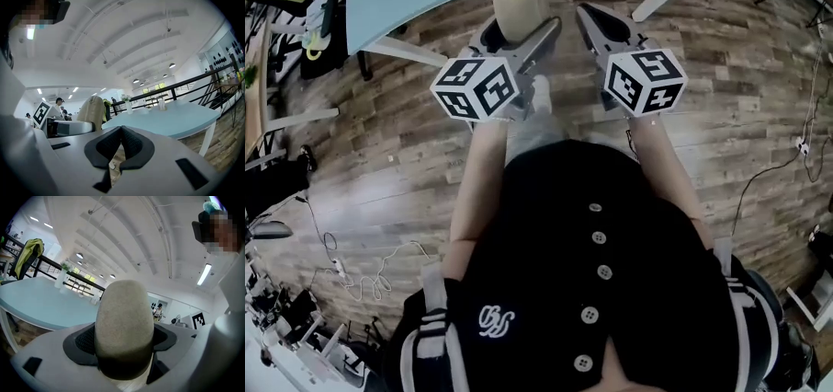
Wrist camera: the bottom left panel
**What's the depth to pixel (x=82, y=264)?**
532.1 cm.

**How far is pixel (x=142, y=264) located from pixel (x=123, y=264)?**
173.0 cm.

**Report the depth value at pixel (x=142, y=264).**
373.6 cm.

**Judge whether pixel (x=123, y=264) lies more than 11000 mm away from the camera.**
No.

